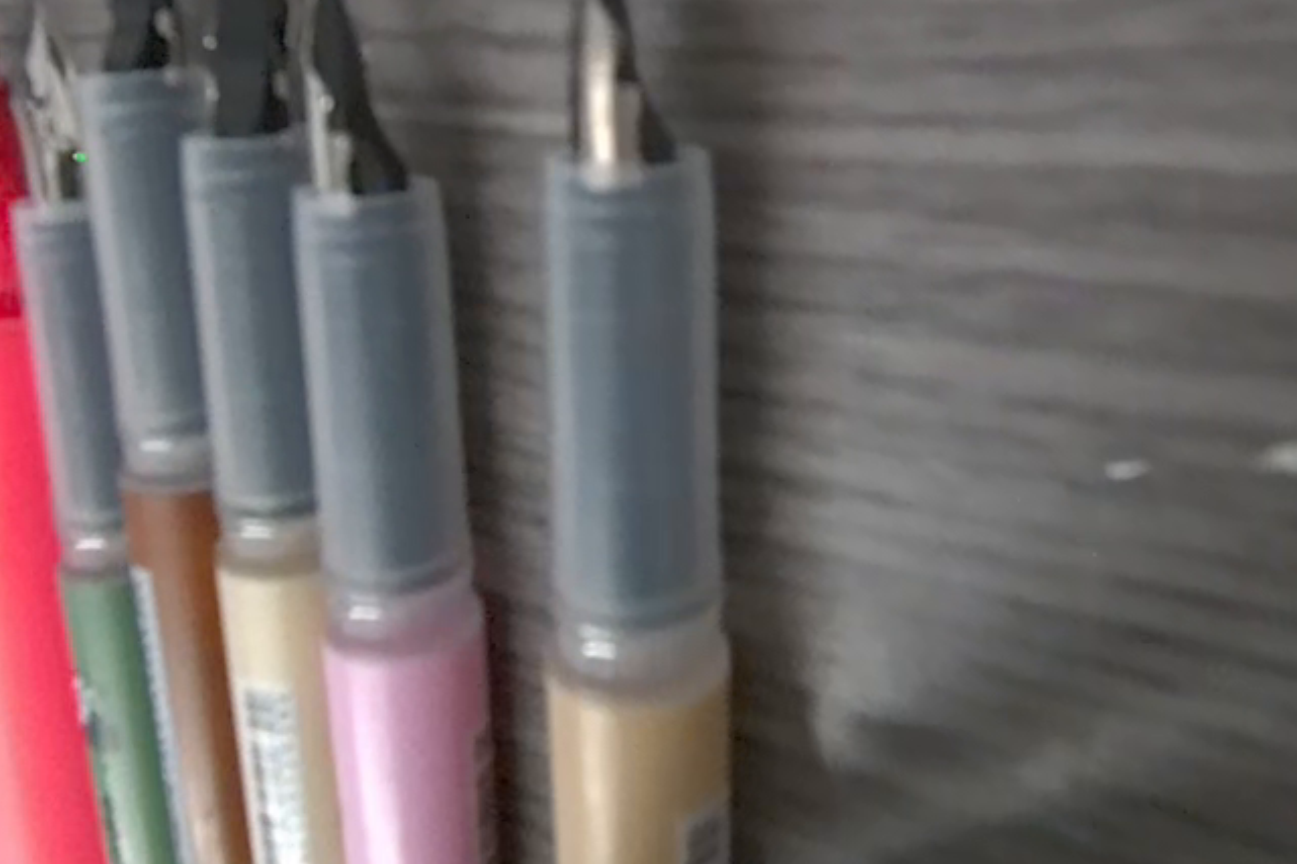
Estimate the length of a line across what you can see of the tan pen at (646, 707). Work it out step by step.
Real span ≈ 1.1 cm
Opposite edges: (548, 711), (726, 704)
Apparent span = √((726 - 548)² + (711 - 704)²) = 178 px
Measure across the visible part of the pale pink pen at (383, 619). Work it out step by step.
Real span ≈ 1.1 cm
Opposite edges: (329, 623), (483, 612)
Apparent span = √((483 - 329)² + (623 - 612)²) = 154 px
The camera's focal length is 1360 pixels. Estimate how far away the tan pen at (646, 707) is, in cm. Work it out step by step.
Distance = focal length · real span / apparent span = 1360 · 1.1 / 178 = 8.4 cm
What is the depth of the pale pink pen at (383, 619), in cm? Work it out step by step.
Distance = focal length · real span / apparent span = 1360 · 1.1 / 154 = 9.7 cm
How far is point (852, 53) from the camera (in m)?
0.08
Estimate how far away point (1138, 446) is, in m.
0.07
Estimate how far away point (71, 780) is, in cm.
12.7
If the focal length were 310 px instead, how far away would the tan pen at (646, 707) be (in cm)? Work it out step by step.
Distance = focal length · real span / apparent span = 310 · 1.1 / 178 = 1.9 cm
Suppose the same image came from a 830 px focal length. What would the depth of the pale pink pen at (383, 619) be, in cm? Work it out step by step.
Distance = focal length · real span / apparent span = 830 · 1.1 / 154 = 5.9 cm
